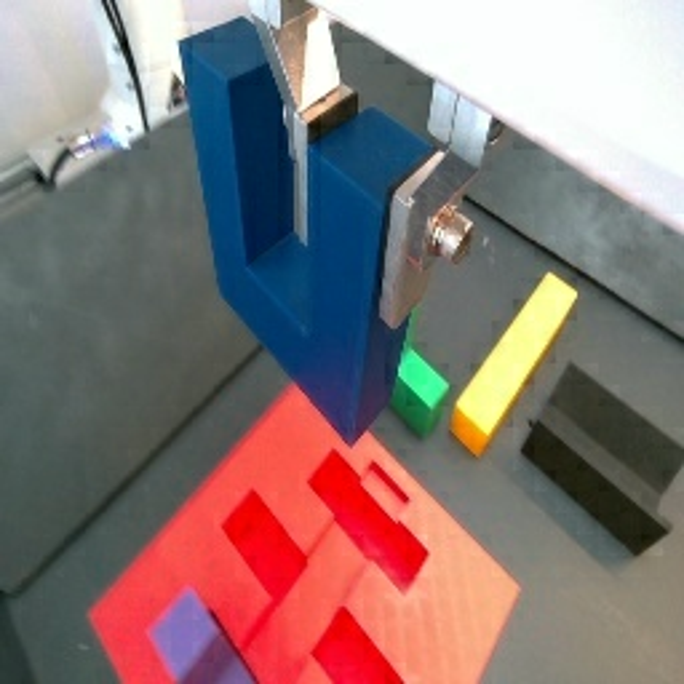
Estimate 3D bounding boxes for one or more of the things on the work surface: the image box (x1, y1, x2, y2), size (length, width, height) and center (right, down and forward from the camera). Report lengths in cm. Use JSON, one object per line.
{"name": "yellow rectangular block", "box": [452, 273, 577, 457], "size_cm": [20.1, 4.2, 3.7], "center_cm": [19.2, 1.8, 46.5]}

